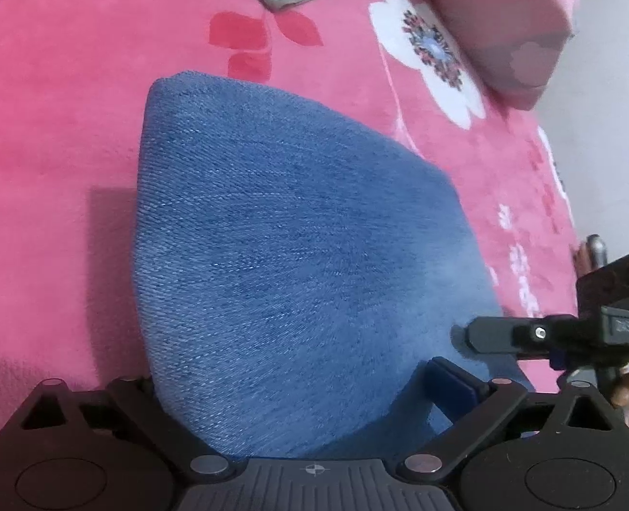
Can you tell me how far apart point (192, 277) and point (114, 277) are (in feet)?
0.215

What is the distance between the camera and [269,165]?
100mm

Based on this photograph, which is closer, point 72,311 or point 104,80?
point 72,311

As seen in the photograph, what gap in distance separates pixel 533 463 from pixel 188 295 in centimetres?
8.5

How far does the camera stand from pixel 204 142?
88 mm

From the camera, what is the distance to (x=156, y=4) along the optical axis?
0.170 meters

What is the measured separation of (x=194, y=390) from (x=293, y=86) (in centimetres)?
20.5

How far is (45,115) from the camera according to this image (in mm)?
119

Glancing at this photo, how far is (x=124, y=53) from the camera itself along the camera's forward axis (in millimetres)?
151

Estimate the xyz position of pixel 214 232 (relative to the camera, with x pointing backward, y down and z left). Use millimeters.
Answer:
(-88, -6, 25)

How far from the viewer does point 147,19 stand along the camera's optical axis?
163mm

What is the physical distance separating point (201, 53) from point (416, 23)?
0.345 meters

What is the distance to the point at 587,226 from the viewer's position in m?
1.238

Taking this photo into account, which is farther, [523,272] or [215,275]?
[523,272]

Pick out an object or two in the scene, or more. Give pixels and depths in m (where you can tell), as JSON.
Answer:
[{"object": "folded jeans", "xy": [291, 246]}, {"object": "pink pillow", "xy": [499, 20], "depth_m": 0.384}, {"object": "pink bed cover", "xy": [25, 149], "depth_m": 0.111}]

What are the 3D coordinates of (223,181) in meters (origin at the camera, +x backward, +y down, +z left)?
(-0.090, -0.019, 0.023)

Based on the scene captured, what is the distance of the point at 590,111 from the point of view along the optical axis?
1257 millimetres

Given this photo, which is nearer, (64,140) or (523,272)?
(64,140)
